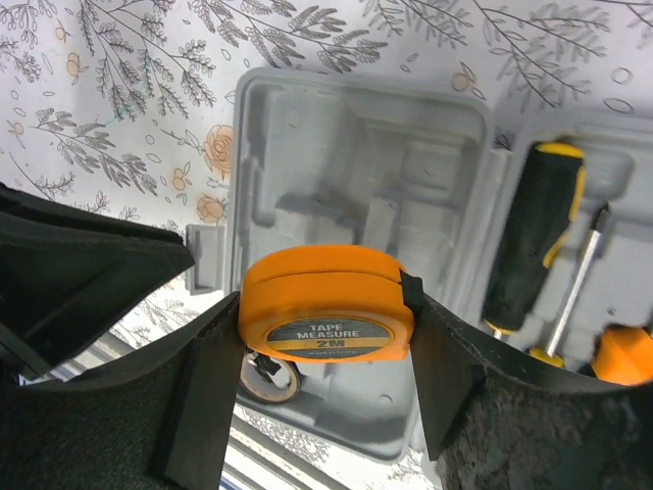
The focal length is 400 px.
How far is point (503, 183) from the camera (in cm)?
16.2
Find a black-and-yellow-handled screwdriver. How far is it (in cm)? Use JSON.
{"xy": [552, 183], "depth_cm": 15.3}
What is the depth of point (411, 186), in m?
0.193
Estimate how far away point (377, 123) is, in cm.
19.4
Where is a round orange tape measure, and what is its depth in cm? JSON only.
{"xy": [320, 303], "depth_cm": 11.1}
